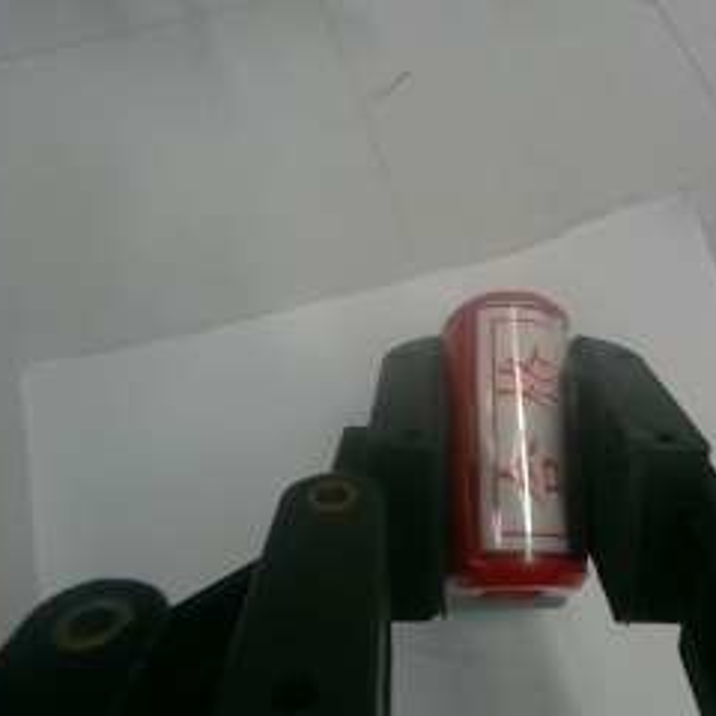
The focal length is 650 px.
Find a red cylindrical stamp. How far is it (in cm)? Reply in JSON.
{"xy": [517, 559], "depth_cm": 7.9}
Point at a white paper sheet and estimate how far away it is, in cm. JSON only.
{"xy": [183, 425], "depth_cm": 13.7}
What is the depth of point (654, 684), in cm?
12.1
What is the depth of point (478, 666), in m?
0.121
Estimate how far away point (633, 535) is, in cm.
7.3
